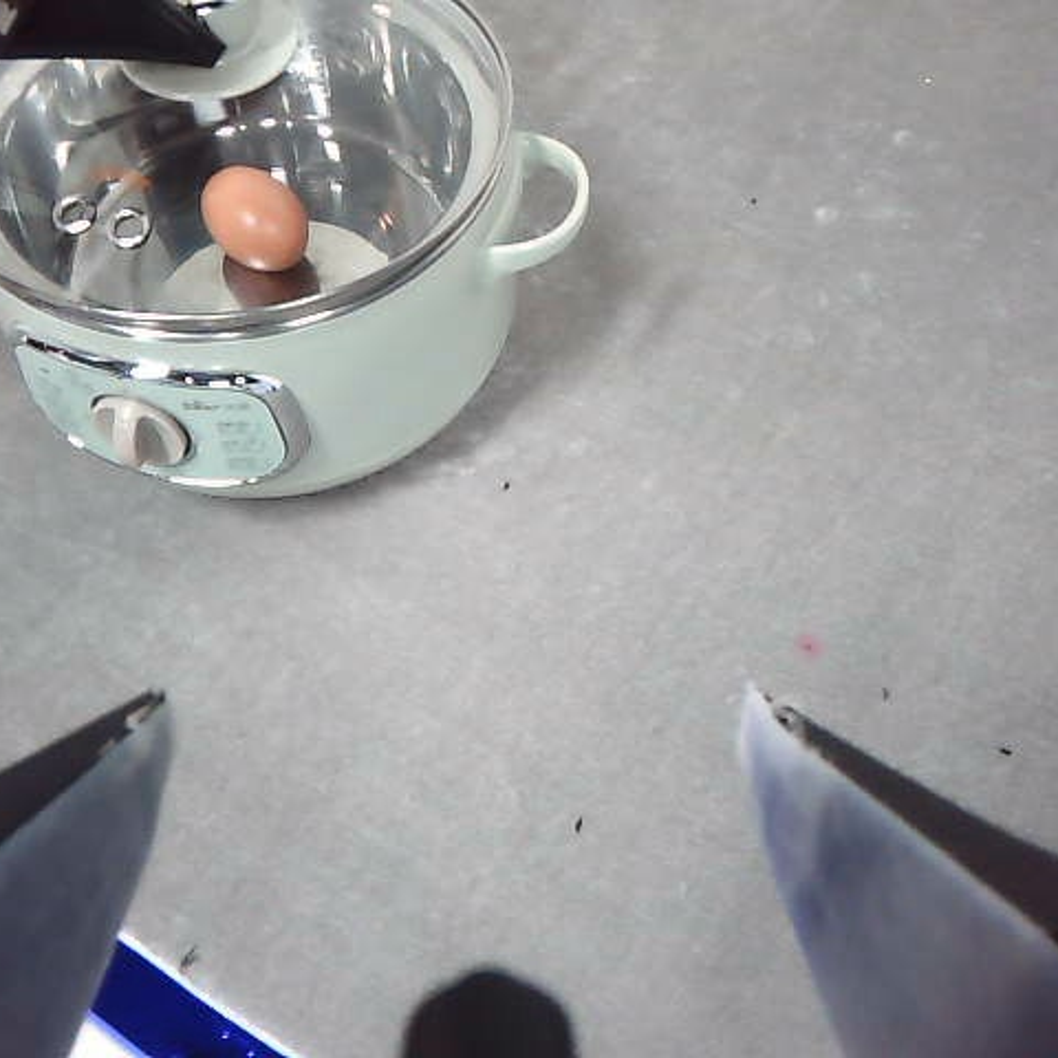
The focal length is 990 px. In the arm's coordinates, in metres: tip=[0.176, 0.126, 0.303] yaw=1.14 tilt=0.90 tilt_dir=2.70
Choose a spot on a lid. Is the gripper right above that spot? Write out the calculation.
Lid: at (395, 133)
Where the gripper would land: (456, 976)
Gap right in the picture ≈ -0.038 m
Gap up in the picture ≈ 0.362 m
Picture right, in the arm's axes = (cos(yaw), sin(yaw)) = (cos(1.14), sin(1.14)) = (0.418, 0.909)
Picture up, in the arm's axes = (-sin(yaw), cos(yaw)) = (-0.909, 0.418)
Move = gap right * picture right + gap up * picture up = -0.038 * (0.418, 0.909) + 0.362 * (-0.909, 0.418) = (-0.345, 0.117) m
New position = tip + move = (0.176, 0.126) + (-0.345, 0.117) = (-0.169, 0.243) m
Distance to move = sqrt((-0.345)^2 + 0.117^2) = 0.364 m
Lined up (within 0.02 m)? 0.364 >= 0.02, so no
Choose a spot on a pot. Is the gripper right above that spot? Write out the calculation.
Pot: at (395, 331)
Where the gripper would land: (456, 976)
Gap right in the picture ≈ -0.030 m
Gap up in the picture ≈ 0.221 m
Picture right, in the arm's axes = (cos(yaw), sin(yaw)) = (cos(1.14), sin(1.14)) = (0.418, 0.909)
Picture up, in the arm's axes = (-sin(yaw), cos(yaw)) = (-0.909, 0.418)
Move = gap right * picture right + gap up * picture up = -0.030 * (0.418, 0.909) + 0.221 * (-0.909, 0.418) = (-0.213, 0.065) m
New position = tip + move = (0.176, 0.126) + (-0.213, 0.065) = (-0.037, 0.191) m
Distance to move = sqrt((-0.213)^2 + 0.065^2) = 0.223 m
Lined up (within 0.02 m)? 0.223 >= 0.02, so no
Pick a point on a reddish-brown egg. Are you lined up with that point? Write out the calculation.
Reddish-brown egg: at (256, 217)
Where the gripper would land: (456, 976)
Gap right in the picture ≈ -0.096 m
Gap up in the picture ≈ 0.300 m
Picture right, in the arm's axes = (cos(yaw), sin(yaw)) = (cos(1.14), sin(1.14)) = (0.418, 0.909)
Picture up, in the arm's axes = (-sin(yaw), cos(yaw)) = (-0.909, 0.418)
Move = gap right * picture right + gap up * picture up = -0.096 * (0.418, 0.909) + 0.300 * (-0.909, 0.418) = (-0.313, 0.038) m
New position = tip + move = (0.176, 0.126) + (-0.313, 0.038) = (-0.137, 0.164) m
Distance to move = sqrt((-0.313)^2 + 0.038^2) = 0.315 m
Lined up (within 0.02 m)? 0.315 >= 0.02, so no
